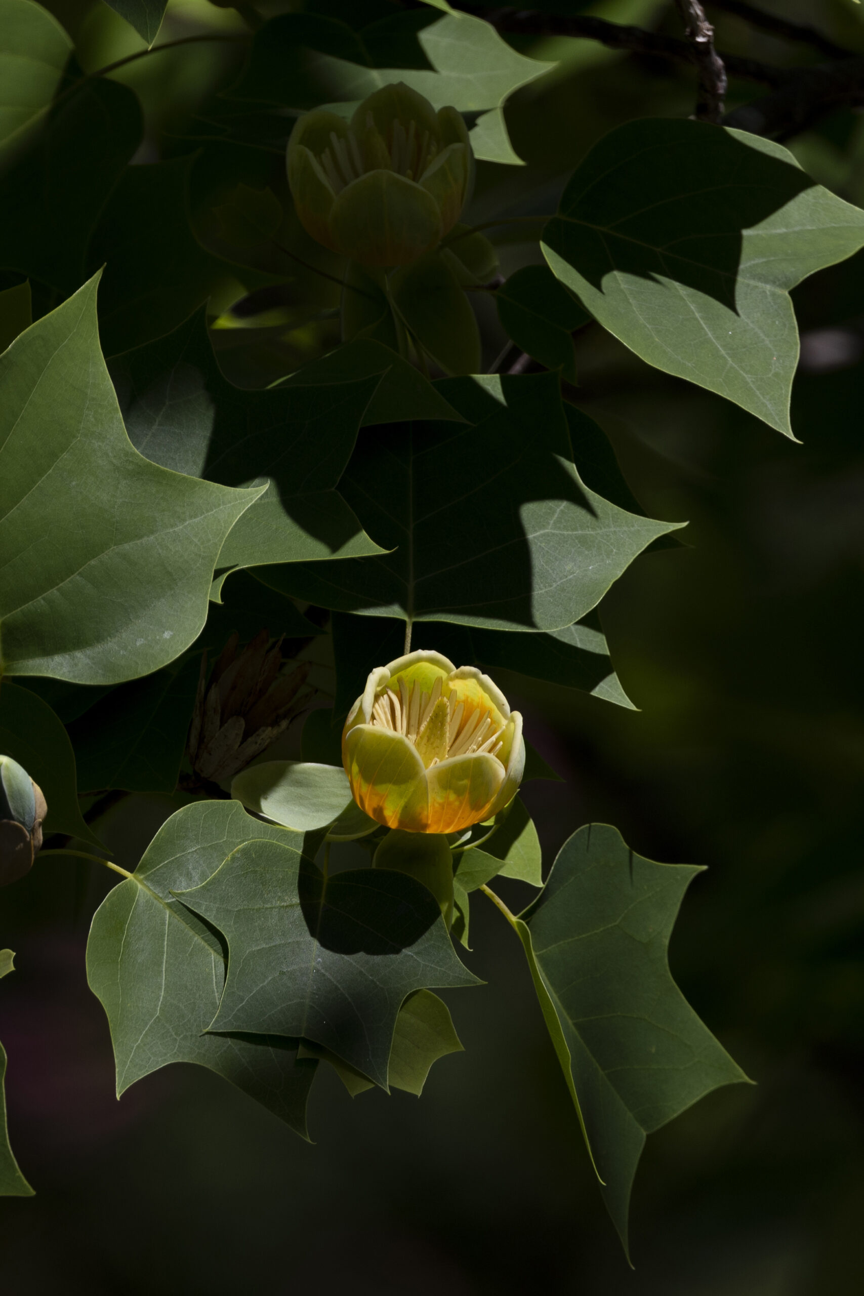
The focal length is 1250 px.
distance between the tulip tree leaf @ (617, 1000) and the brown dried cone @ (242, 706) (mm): 134
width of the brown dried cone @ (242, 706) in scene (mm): 28
